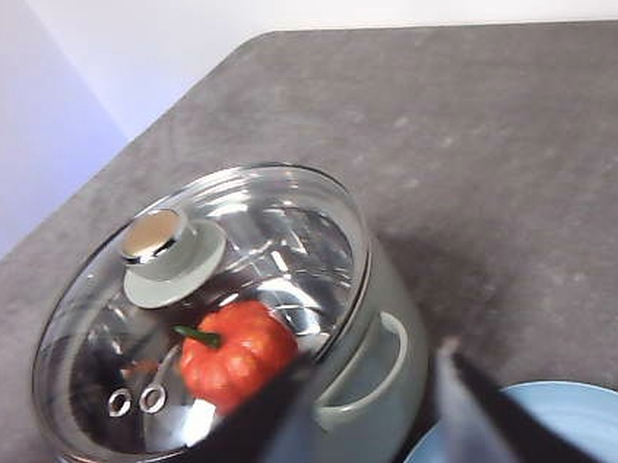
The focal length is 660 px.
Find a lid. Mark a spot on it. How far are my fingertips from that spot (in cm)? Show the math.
Where the fingertips would meet: pixel (379, 366), depth ≈ 13.4 cm
Lid: pixel (272, 234), depth ≈ 51.6 cm
Forward = object depth − fingertip depth = 51.6 − 13.4 = 38.2 cm
Right of the fingertips ≈ -8.4 cm
Down from the fingertips ≈ -2.9 cm
Total distance = √(forward² + right² + down²) = √(38.2² + (-8.4)² + (-2.9)²) = 39.2 cm
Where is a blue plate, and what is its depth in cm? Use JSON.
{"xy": [609, 424], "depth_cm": 40.5}
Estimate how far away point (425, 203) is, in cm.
62.8
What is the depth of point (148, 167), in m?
0.89
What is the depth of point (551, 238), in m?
0.54
